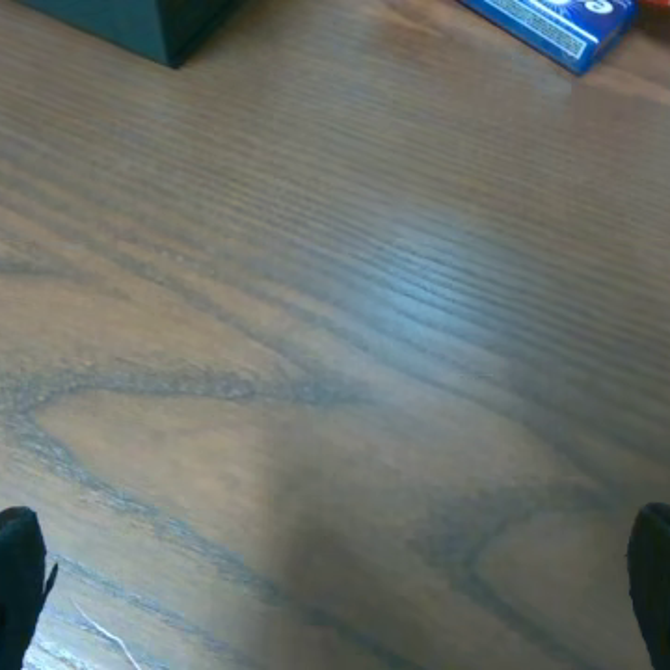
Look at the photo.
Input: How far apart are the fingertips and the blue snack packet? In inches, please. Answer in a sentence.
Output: From the fingertips, the distance to the blue snack packet comes to 10.0 in.
